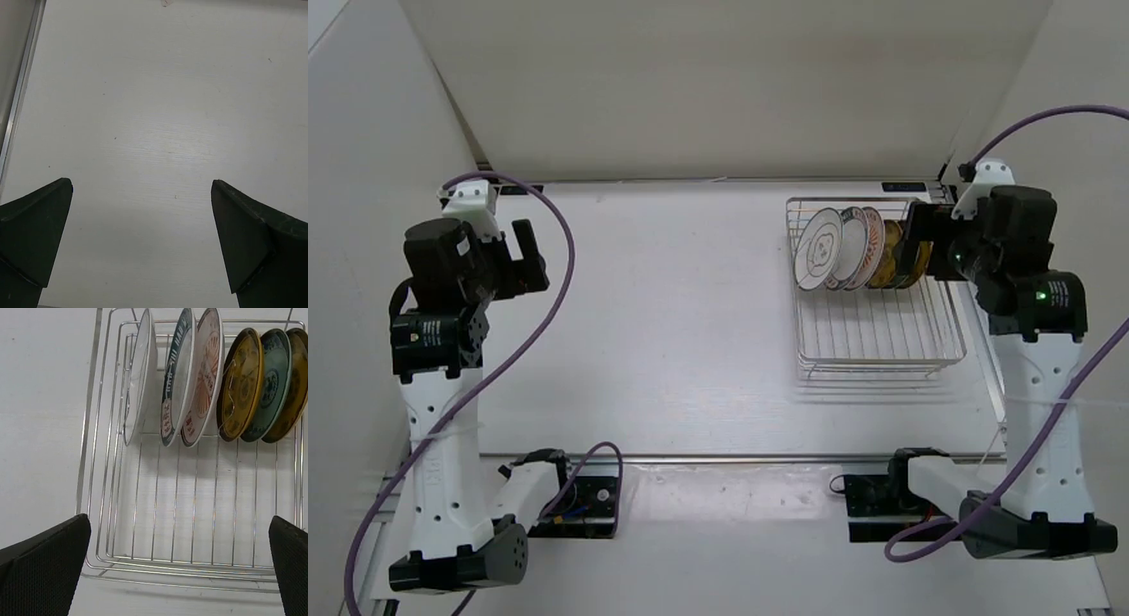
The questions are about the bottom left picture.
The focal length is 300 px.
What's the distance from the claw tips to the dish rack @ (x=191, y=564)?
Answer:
Close to 333 millimetres.
